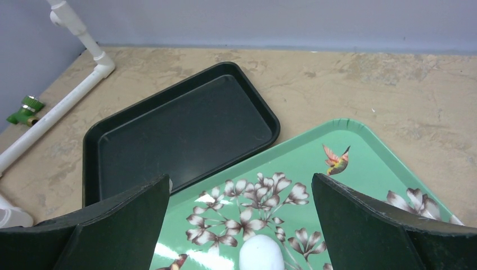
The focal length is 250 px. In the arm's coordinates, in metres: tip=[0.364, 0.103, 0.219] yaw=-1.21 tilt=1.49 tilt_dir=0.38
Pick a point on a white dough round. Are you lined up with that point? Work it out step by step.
White dough round: at (260, 257)
Going straight down, the gripper lands at: (279, 253)
Offset right in the image ~ -0.022 m
Offset up in the image ~ -0.004 m
Image right, in the arm's axes = (cos(yaw), sin(yaw)) = (cos(-1.21), sin(-1.21)) = (0.353, -0.936)
Image up, in the arm's axes = (-sin(yaw), cos(yaw)) = (0.936, 0.353)
Move = offset right * image right + offset up * image up = -0.022 * (0.353, -0.936) + (-0.004) * (0.936, 0.353) = (-0.012, 0.019) m
New position = tip + move = (0.364, 0.103) + (-0.012, 0.019) = (0.352, 0.122) m
Length of the move = sqrt((-0.012)**2 + 0.019**2) = 0.022 m
Lined up (within 0.02 m)? 0.022 >= 0.02, so no
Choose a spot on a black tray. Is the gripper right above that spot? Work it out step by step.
Black tray: at (189, 131)
Going straight down, the gripper lands at: (279, 253)
Offset right in the image ~ -0.146 m
Offset up in the image ~ 0.221 m
Image right, in the arm's axes = (cos(yaw), sin(yaw)) = (cos(-1.21), sin(-1.21)) = (0.353, -0.936)
Image up, in the arm's axes = (-sin(yaw), cos(yaw)) = (0.936, 0.353)
Move = offset right * image right + offset up * image up = -0.146 * (0.353, -0.936) + 0.221 * (0.936, 0.353) = (0.155, 0.215) m
New position = tip + move = (0.364, 0.103) + (0.155, 0.215) = (0.519, 0.318) m
Length of the move = sqrt(0.155**2 + 0.215**2) = 0.265 m
Lined up (within 0.02 m)? 0.265 >= 0.02, so no
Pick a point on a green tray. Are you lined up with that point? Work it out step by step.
Green tray: at (219, 213)
Going straight down, the gripper lands at: (279, 253)
Offset right in the image ~ -0.081 m
Offset up in the image ~ 0.061 m
Image right, in the arm's axes = (cos(yaw), sin(yaw)) = (cos(-1.21), sin(-1.21)) = (0.353, -0.936)
Image up, in the arm's axes = (-sin(yaw), cos(yaw)) = (0.936, 0.353)
Move = offset right * image right + offset up * image up = -0.081 * (0.353, -0.936) + 0.061 * (0.936, 0.353) = (0.029, 0.097) m
New position = tip + move = (0.364, 0.103) + (0.029, 0.097) = (0.393, 0.200) m
Length of the move = sqrt(0.029**2 + 0.097**2) = 0.101 m
Lined up (within 0.02 m)? 0.101 >= 0.02, so no
